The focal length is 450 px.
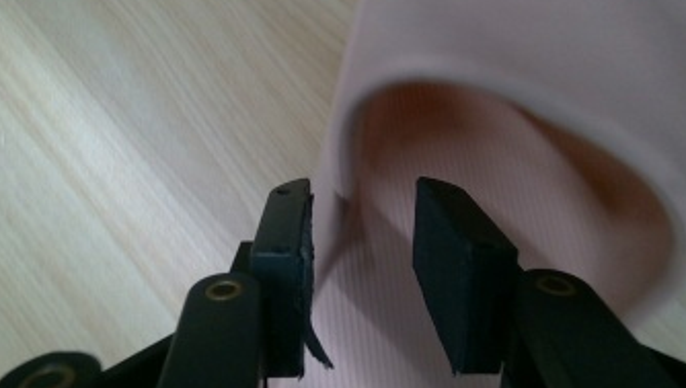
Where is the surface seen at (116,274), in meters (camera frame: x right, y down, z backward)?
(-0.081, 0.028, -0.157)

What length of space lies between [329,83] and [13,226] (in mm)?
127

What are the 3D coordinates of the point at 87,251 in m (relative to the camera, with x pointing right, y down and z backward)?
(-0.092, 0.021, -0.157)

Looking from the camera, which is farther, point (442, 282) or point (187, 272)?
point (187, 272)

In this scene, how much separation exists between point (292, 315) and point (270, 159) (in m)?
0.092

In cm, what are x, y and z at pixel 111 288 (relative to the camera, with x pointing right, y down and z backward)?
(-8.2, 3.4, -15.6)

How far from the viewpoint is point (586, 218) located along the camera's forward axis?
0.148m

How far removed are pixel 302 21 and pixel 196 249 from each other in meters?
0.091

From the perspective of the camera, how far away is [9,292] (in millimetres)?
157

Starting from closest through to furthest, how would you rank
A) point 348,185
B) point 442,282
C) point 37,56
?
1. point 442,282
2. point 348,185
3. point 37,56

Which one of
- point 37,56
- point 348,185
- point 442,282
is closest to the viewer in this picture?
point 442,282

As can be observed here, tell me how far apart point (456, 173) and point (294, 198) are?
78mm

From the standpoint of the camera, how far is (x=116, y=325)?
15.5 centimetres

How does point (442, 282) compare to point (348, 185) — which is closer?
point (442, 282)

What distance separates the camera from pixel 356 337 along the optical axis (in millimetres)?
145

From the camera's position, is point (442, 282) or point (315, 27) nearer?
point (442, 282)

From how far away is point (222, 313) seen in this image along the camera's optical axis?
6.4cm

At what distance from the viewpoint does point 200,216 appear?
0.517 ft

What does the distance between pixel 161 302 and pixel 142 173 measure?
47 millimetres

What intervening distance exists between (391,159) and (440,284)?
74mm

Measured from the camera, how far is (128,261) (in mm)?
157

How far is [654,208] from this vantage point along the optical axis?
141 millimetres

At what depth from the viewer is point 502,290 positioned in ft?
0.245
